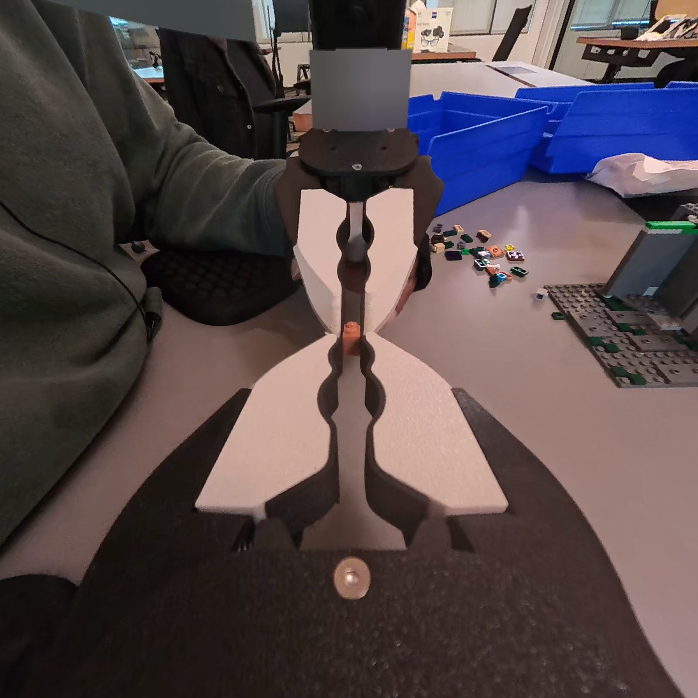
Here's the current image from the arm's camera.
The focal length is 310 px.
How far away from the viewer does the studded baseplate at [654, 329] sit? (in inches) 10.2 in
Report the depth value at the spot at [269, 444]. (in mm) 76 mm
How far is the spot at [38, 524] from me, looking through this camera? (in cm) 17.2 cm
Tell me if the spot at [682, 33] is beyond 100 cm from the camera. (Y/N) Y
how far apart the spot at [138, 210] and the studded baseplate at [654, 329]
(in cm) 48.1 cm
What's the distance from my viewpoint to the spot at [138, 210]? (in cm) 31.6 cm
